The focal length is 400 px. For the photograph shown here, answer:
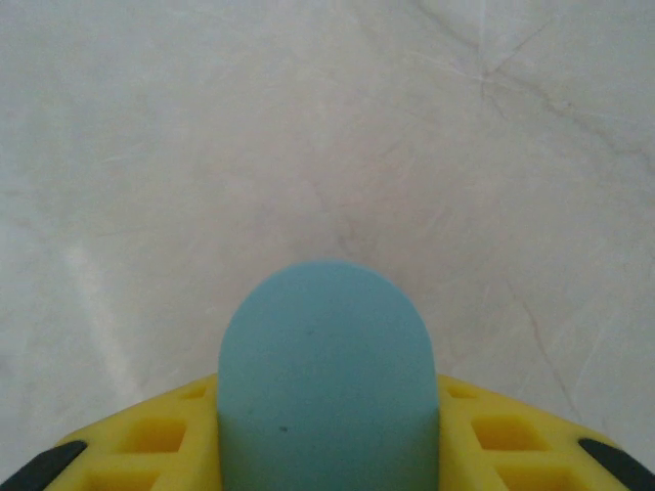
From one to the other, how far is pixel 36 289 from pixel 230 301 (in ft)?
0.21

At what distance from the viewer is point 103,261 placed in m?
0.13

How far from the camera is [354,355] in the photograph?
0.228 feet

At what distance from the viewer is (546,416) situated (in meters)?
0.07

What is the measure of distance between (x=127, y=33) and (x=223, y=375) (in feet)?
0.39

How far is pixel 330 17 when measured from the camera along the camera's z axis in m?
0.13

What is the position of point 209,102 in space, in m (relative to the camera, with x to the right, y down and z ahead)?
(-0.037, -0.047, 0.129)

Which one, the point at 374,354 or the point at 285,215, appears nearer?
the point at 374,354

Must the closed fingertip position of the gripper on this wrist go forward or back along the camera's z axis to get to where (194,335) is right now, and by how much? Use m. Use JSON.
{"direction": "forward", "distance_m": 0.039}

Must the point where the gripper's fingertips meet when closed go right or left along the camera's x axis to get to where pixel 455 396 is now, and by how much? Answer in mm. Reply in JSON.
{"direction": "right", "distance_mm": 25}

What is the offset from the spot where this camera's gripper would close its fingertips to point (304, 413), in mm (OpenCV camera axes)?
(-5, -7, -25)

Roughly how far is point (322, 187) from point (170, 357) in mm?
75

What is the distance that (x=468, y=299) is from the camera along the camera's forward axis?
0.13m

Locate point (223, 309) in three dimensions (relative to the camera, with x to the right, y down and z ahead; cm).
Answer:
(-3.2, 2.0, 13.1)

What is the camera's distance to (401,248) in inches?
5.11

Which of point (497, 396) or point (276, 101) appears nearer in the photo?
point (497, 396)

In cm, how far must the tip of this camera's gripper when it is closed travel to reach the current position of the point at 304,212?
6.0

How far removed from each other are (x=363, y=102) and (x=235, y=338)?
90mm

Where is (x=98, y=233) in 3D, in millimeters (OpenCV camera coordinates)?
(-74, -4, 131)

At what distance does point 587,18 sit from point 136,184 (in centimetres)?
15.4

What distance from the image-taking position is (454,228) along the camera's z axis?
12.9cm

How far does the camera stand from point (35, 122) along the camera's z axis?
0.13 metres

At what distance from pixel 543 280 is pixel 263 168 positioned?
0.321 feet

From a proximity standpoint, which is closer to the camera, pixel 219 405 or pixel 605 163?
pixel 219 405

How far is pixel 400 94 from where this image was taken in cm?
12.9
